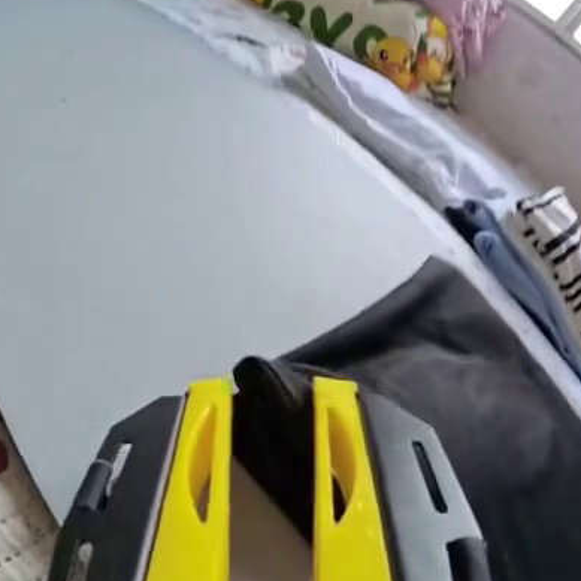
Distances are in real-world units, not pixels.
the point at (179, 365) to the point at (227, 284) dist: 77 mm
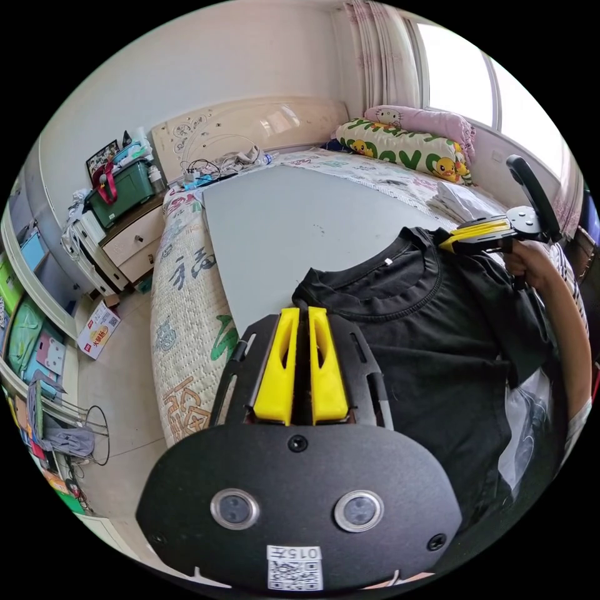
the point at (217, 298) to the point at (430, 189) dist: 837 mm
